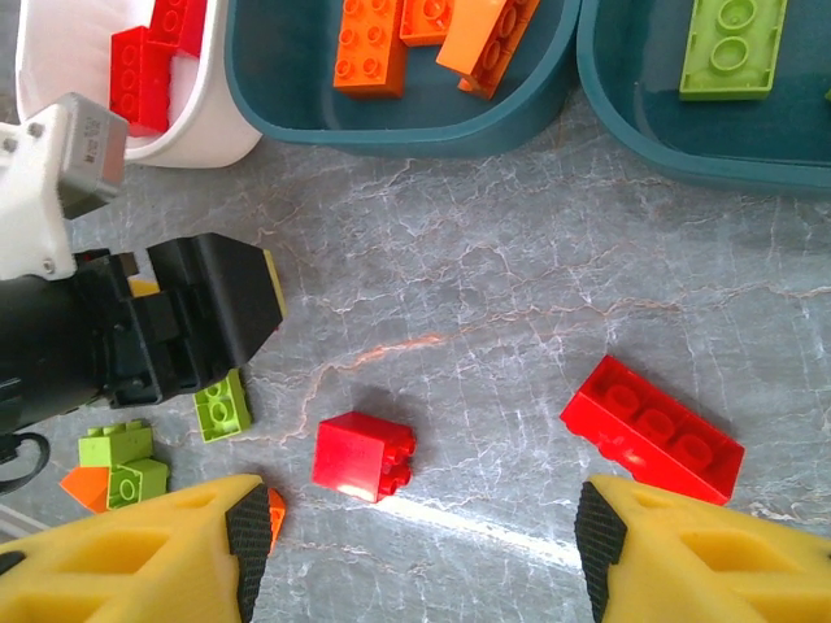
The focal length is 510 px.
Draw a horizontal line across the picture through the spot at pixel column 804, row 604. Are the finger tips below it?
No.
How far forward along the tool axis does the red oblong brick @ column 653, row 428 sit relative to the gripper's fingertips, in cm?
About 8.6cm along the axis.
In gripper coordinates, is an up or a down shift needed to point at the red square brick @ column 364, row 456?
It's down in the gripper's frame.
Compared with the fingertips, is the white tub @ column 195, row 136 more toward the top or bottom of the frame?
The white tub @ column 195, row 136 is closer to the top edge than the fingertips.
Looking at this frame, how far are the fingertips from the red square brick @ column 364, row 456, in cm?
Looks like 15.8cm.
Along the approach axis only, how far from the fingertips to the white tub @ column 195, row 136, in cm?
It's 20.2cm.
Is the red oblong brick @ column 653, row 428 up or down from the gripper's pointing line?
The gripper should go down.
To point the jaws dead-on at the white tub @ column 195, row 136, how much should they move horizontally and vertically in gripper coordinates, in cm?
Move the gripper 11.6cm left and 3.8cm up.
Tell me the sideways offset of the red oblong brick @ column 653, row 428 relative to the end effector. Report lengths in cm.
About 8.9cm right, I think.
